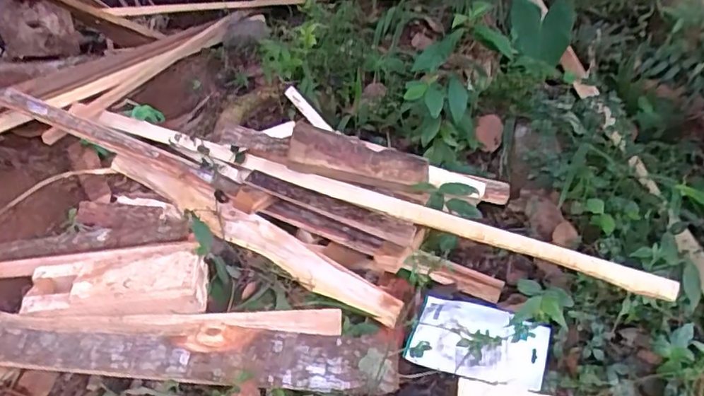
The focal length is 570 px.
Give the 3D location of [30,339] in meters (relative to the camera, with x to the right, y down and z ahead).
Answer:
(-0.453, 0.199, 0.801)

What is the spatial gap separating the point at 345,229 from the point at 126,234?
0.38 metres

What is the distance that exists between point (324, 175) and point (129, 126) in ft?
1.67

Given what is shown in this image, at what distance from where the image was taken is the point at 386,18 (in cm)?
138.9

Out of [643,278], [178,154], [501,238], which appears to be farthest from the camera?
[178,154]

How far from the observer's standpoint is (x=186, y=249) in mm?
909

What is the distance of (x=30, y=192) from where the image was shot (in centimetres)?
110.9

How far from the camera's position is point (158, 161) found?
1.06 meters

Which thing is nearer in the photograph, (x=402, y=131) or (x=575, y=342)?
(x=575, y=342)

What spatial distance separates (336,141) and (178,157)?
12.84 inches

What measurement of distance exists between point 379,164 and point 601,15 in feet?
4.19

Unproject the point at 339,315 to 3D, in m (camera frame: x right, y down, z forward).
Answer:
(-0.019, 0.180, 0.868)

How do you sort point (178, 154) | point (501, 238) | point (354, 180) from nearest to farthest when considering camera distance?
point (501, 238), point (354, 180), point (178, 154)

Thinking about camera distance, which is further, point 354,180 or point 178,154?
point 178,154

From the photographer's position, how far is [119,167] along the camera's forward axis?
111.4cm

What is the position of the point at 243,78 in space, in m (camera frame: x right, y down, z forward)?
(-0.260, -0.285, 1.359)

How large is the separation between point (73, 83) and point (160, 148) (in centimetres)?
55.4

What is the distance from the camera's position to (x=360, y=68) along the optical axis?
1.31m

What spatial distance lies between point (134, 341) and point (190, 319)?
0.08 metres

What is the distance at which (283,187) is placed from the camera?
952 mm

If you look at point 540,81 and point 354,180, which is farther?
point 540,81

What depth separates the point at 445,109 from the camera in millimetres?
1109

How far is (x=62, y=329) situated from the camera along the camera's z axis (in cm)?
82.1
